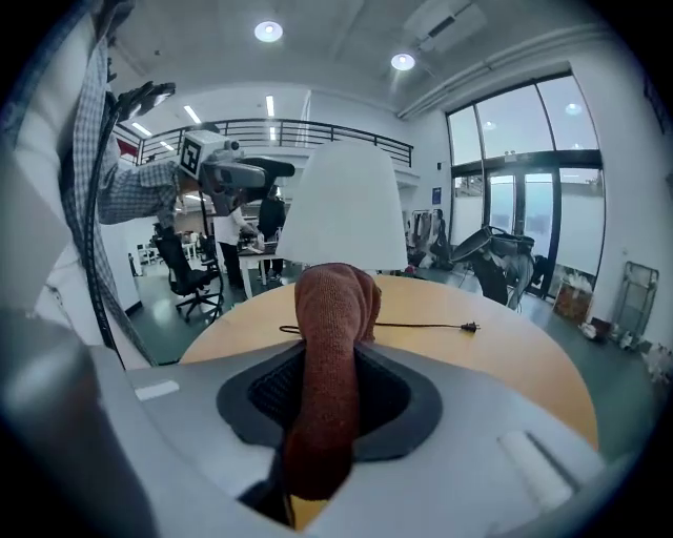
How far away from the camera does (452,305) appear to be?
0.433 m

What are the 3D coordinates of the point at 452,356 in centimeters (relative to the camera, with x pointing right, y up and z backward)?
(23.2, -18.1, -24.2)

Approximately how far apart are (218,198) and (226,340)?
29.4 centimetres

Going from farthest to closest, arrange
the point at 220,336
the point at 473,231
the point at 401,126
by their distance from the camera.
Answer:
the point at 401,126, the point at 473,231, the point at 220,336

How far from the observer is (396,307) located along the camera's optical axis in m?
0.448

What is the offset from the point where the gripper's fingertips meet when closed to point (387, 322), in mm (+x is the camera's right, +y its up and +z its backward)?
(143, -94, -272)

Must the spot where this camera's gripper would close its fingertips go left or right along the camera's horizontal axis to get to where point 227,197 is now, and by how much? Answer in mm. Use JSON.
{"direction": "left", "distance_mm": 176}

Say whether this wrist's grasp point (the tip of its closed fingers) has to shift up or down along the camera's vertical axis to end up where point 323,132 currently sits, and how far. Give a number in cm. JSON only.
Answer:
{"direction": "up", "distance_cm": 315.4}

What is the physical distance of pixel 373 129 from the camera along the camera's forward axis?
334.7 centimetres

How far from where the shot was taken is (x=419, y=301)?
0.479m

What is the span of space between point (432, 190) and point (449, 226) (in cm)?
97.3

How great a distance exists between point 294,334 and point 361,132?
4544mm

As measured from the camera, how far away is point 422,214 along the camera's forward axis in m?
3.490

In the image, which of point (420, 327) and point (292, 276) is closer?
point (420, 327)

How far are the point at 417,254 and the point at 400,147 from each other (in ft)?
9.737

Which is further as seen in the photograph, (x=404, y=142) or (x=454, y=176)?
(x=404, y=142)

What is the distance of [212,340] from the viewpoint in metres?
0.284

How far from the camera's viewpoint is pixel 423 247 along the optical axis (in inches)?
138.08

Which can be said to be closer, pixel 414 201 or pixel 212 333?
pixel 212 333

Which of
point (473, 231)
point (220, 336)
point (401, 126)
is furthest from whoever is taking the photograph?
point (401, 126)

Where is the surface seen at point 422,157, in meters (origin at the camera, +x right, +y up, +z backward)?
(2.345, 2.857, -3.414)

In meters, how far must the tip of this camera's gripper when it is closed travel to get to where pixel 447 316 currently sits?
0.431

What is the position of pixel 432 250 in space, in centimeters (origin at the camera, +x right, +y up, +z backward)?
(226.4, 32.0, -328.4)

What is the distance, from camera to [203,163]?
180 mm

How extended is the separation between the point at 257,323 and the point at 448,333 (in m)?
0.469

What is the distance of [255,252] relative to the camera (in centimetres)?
140.8

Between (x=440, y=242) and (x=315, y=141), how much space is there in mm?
3678
